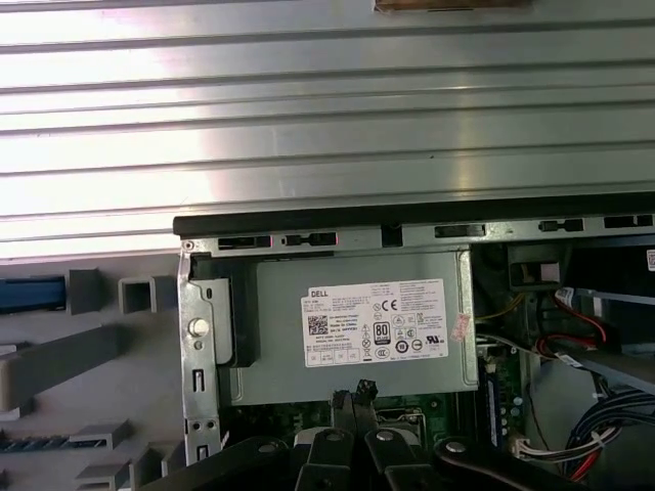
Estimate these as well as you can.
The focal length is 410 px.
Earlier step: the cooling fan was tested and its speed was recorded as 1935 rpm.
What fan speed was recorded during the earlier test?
1935 rpm
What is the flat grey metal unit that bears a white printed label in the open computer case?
It is a computer power supply unit.
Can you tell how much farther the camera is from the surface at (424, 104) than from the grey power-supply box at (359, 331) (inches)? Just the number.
6.5
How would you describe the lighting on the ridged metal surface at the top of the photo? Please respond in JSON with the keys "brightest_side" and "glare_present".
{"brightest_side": "left", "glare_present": true}
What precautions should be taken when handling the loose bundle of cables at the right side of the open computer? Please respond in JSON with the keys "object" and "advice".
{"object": "bundle of cables", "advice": "Ensure the power is disconnected, move the cables gently, and avoid pulling on the wires or snagging them with the gripper."}
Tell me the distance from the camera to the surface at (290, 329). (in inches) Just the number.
8.5
